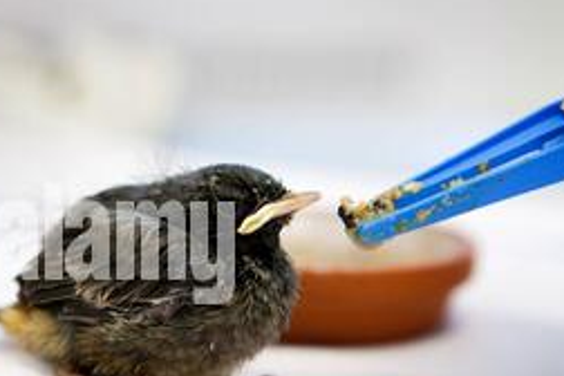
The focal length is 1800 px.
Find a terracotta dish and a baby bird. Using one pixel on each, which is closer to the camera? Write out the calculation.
Terracotta dish: at (372, 283), depth ≈ 39.4 cm
Baby bird: at (160, 289), depth ≈ 34.6 cm
Compare the depths: 34.6 < 39.4
Closer: baby bird
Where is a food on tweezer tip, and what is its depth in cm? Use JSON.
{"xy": [374, 204], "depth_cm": 35.1}
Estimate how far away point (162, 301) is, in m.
0.345
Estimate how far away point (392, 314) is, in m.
0.401
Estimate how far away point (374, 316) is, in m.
0.398
